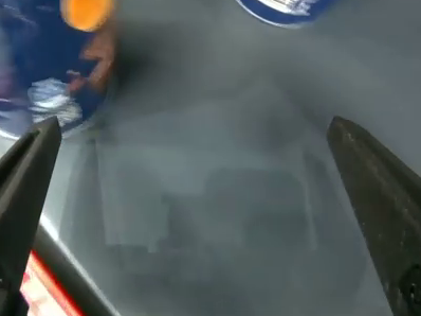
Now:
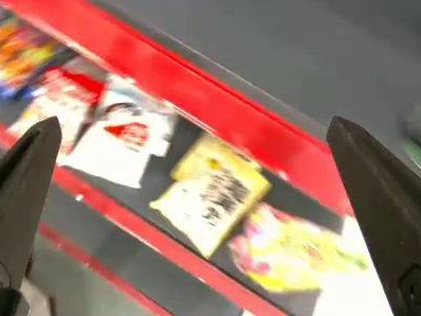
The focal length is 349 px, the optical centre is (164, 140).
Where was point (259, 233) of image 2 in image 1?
out of view
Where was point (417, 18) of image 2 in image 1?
out of view
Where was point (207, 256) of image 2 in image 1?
out of view
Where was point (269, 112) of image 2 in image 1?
out of view
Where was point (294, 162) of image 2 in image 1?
out of view
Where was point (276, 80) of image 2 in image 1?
out of view
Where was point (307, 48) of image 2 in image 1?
out of view
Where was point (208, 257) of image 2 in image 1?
out of view
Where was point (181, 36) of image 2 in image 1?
out of view
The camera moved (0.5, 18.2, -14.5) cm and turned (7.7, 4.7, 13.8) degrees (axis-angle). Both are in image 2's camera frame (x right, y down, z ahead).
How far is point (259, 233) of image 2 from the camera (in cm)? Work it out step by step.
In image 1: out of view, so can't triangulate
Depth by eye: about 51.5 cm
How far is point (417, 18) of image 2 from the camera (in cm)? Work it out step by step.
In image 1: out of view, so can't triangulate
Depth by eye: about 33.9 cm
